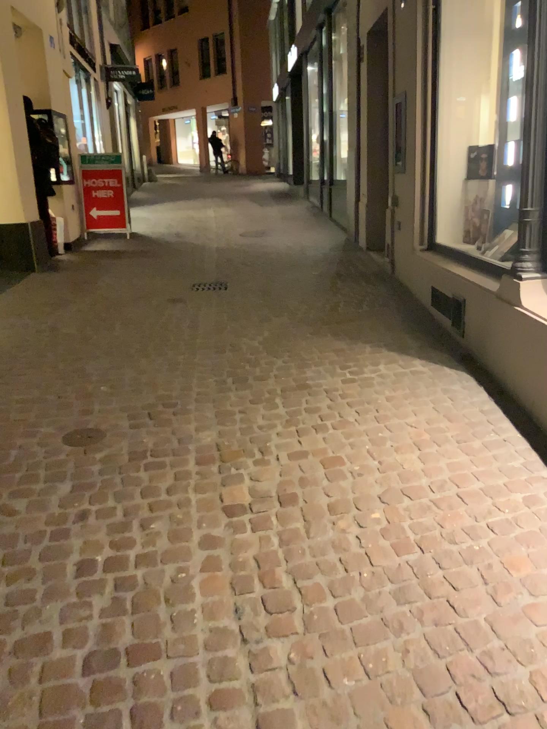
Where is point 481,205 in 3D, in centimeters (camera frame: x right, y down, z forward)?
(154, -111, 446)

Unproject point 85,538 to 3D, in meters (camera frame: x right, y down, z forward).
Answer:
(-0.68, 0.66, 2.21)

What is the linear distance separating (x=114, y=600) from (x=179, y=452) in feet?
3.19

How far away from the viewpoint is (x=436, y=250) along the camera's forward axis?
4547mm

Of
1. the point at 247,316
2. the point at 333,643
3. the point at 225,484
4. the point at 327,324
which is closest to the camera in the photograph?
the point at 333,643

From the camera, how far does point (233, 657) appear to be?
1.70m

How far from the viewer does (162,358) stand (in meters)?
4.03

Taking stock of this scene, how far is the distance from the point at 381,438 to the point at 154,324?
247 cm

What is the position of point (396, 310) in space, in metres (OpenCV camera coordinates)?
(0.97, -0.36, 4.76)

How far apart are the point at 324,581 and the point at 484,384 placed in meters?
1.77

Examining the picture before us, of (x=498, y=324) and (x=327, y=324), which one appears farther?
(x=327, y=324)

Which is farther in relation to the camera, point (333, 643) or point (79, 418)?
point (79, 418)

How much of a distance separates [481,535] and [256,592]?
810 millimetres

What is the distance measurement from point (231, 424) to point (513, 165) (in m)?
2.66

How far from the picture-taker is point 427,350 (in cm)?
389

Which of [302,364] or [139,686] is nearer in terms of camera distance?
[139,686]

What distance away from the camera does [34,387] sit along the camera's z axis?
3.56m

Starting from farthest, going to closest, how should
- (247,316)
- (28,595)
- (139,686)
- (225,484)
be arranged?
1. (247,316)
2. (225,484)
3. (28,595)
4. (139,686)

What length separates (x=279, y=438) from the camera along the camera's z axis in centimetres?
292

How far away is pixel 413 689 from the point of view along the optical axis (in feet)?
5.16

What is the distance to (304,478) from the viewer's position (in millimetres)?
2570

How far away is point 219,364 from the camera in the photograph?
12.8 ft

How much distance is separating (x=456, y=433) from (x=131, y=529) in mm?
1514
